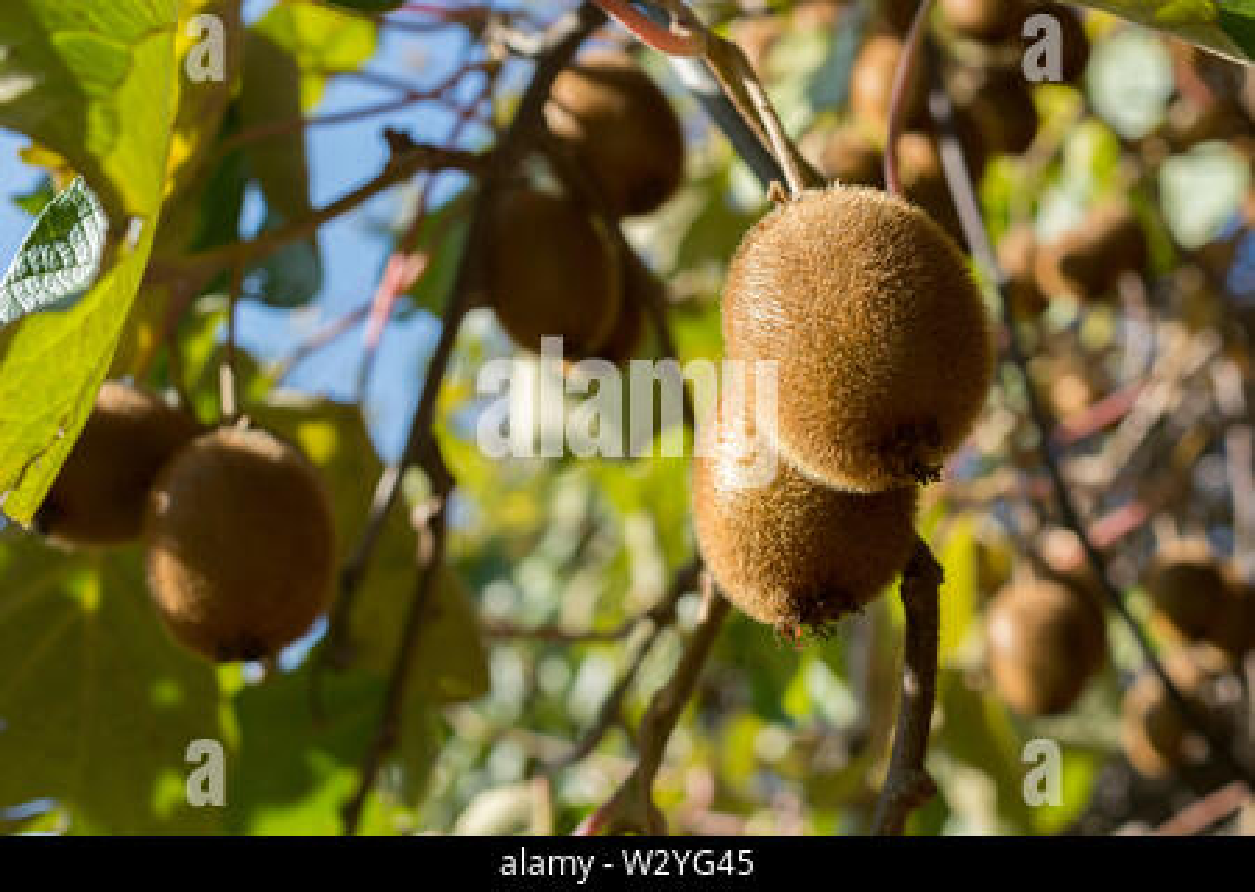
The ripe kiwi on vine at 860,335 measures 5.1 cm across.
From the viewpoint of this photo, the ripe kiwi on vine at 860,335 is 45.4 cm away.
